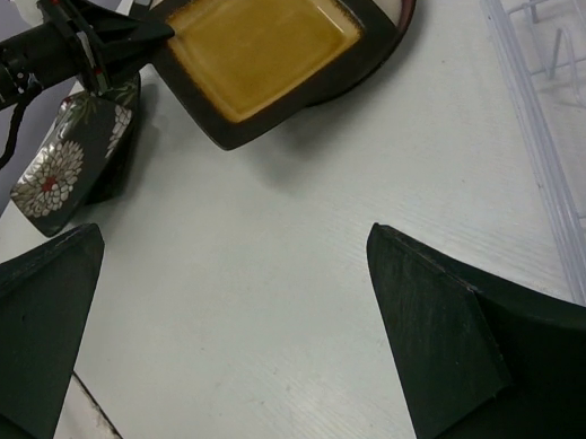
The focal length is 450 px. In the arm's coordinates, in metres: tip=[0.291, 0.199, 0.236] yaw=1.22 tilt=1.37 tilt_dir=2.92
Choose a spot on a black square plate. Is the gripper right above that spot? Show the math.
Black square plate: at (234, 113)
Going straight down, the gripper lands at: (419, 322)
Gap right in the image ≈ -0.105 m
Gap up in the image ≈ 0.178 m
Image right, in the arm's axes = (cos(yaw), sin(yaw)) = (cos(1.22), sin(1.22)) = (0.344, 0.939)
Image up, in the arm's axes = (-sin(yaw), cos(yaw)) = (-0.939, 0.344)
Move = gap right * image right + gap up * image up = -0.105 * (0.344, 0.939) + 0.178 * (-0.939, 0.344) = (-0.203, -0.037) m
Goal = tip + move = (0.291, 0.199) + (-0.203, -0.037) = (0.088, 0.162) m
Length of the move = sqrt((-0.203)^2 + (-0.037)^2) = 0.206 m
Lined up (within 0.02 m)? 0.206 >= 0.02, so no
